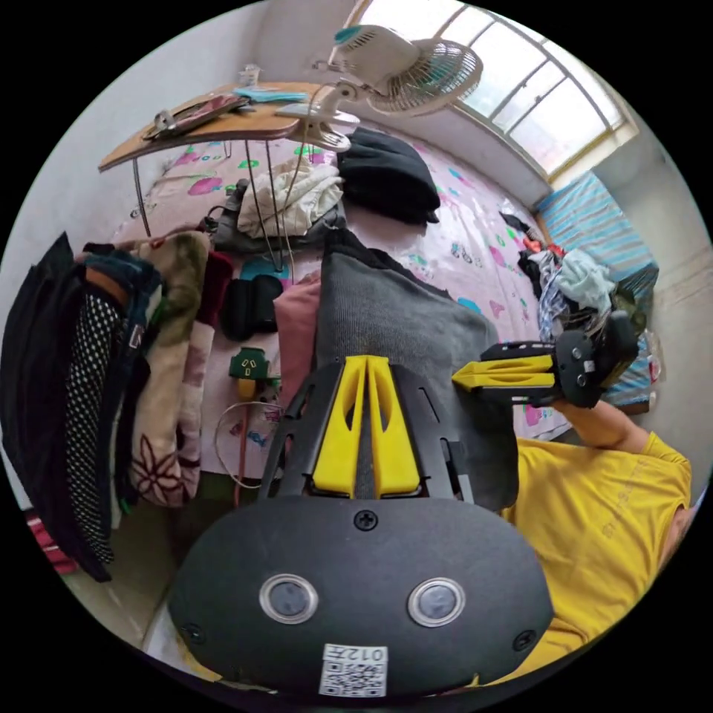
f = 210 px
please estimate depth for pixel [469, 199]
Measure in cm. about 120.1 cm
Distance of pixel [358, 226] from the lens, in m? about 0.780 m
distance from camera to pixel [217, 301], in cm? about 49.1 cm
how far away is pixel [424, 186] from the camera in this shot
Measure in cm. about 68.0 cm
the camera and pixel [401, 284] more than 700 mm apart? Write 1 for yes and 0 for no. 0
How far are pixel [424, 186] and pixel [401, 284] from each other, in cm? about 76.7 cm
